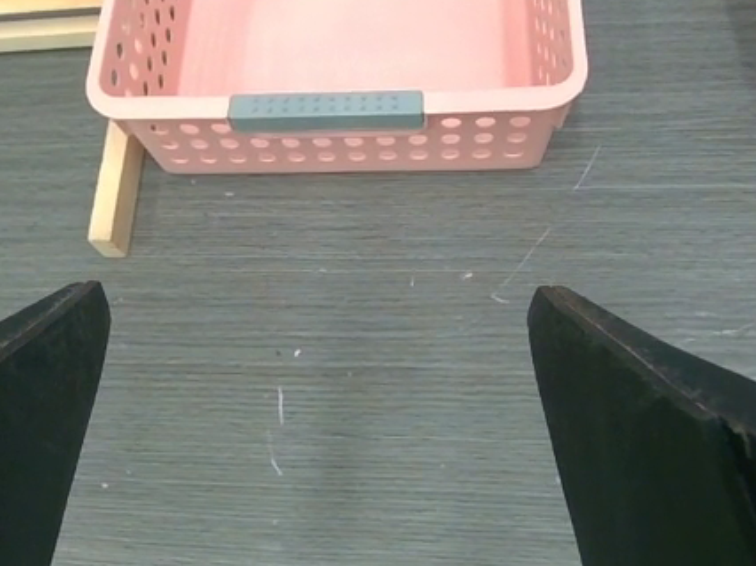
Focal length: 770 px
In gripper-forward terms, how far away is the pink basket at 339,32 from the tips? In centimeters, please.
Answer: 26.6
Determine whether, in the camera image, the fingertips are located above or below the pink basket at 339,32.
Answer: below
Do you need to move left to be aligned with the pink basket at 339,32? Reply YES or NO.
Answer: NO
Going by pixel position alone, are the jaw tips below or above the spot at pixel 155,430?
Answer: above
